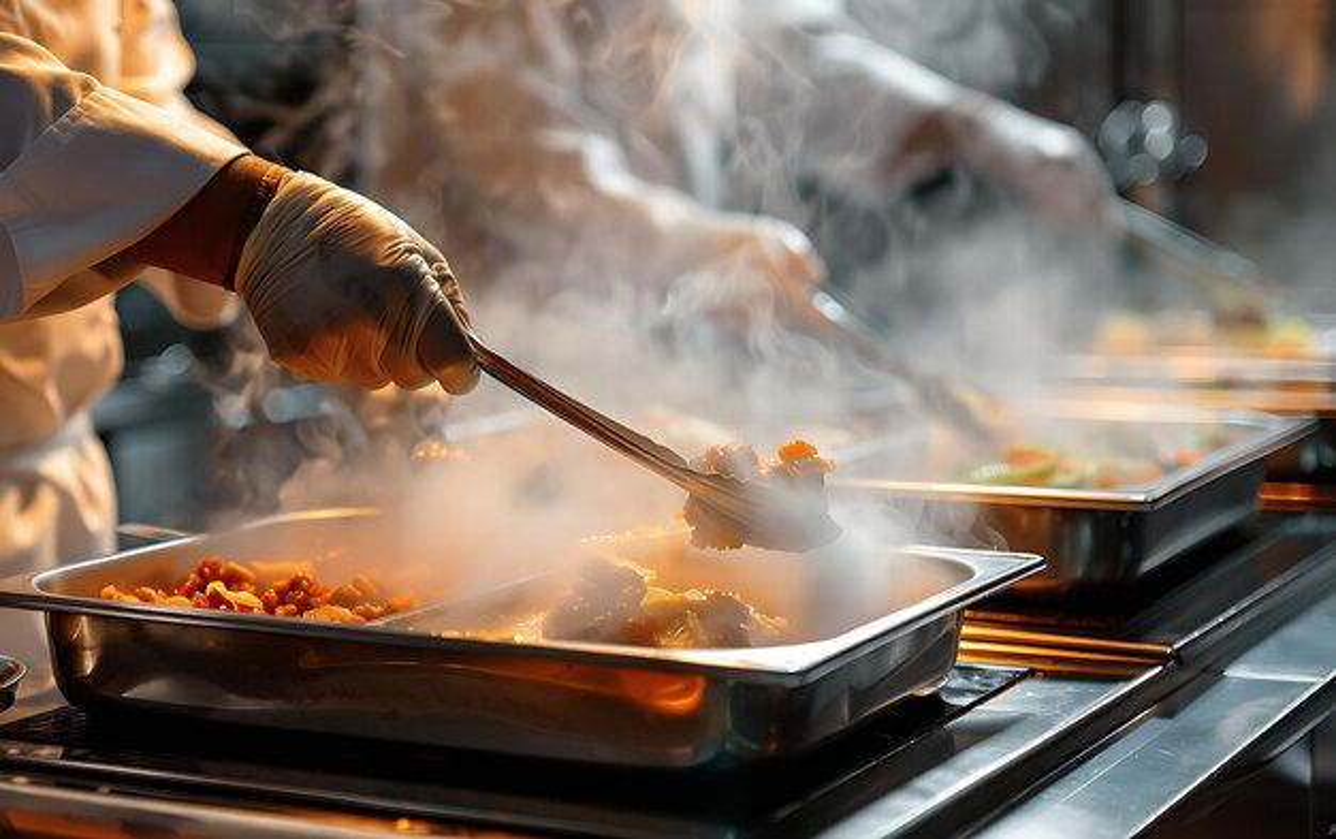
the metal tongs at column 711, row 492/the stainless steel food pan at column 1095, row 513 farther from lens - The stainless steel food pan
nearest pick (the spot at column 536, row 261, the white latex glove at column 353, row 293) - The white latex glove at column 353, row 293
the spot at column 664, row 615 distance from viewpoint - 1.6 m
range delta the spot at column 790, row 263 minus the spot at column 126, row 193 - 0.8 m
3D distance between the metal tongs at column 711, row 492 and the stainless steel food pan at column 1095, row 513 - 0.4 m
